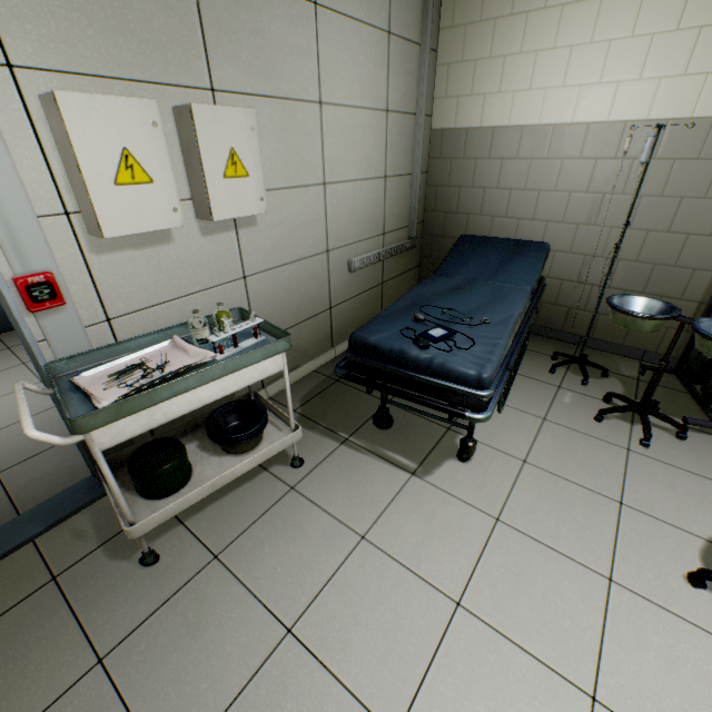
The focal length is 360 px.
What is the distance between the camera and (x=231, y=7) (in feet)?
5.82

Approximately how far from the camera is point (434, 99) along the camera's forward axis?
3.41 metres

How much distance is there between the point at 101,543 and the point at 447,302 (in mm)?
2315

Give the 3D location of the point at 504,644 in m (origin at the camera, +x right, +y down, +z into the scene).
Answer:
(0.58, 1.12, 1.38)

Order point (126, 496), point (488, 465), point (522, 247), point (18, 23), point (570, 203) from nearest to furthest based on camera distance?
point (18, 23)
point (126, 496)
point (488, 465)
point (522, 247)
point (570, 203)

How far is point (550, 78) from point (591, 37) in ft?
1.03

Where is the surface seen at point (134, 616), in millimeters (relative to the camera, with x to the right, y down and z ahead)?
(-921, 1083, 1478)

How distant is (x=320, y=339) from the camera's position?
3.13 meters

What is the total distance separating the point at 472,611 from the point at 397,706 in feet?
1.48

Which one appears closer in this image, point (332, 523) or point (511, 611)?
point (511, 611)

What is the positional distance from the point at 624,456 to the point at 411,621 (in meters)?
1.71

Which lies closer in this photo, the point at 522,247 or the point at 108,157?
the point at 108,157

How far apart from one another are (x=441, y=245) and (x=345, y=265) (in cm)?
142

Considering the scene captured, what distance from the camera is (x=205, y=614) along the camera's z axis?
148 centimetres

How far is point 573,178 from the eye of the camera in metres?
3.01

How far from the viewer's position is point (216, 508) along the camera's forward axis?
6.31 ft

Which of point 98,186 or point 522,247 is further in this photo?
point 522,247

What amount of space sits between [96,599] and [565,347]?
387 centimetres

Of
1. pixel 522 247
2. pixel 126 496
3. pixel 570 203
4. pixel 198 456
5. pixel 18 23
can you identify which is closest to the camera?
pixel 18 23

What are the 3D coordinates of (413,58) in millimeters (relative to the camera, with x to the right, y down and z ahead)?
(482, -2505, 2996)

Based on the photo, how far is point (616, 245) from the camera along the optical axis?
2.49 m

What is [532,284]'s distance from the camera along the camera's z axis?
2.54 metres

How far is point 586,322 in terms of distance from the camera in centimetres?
338
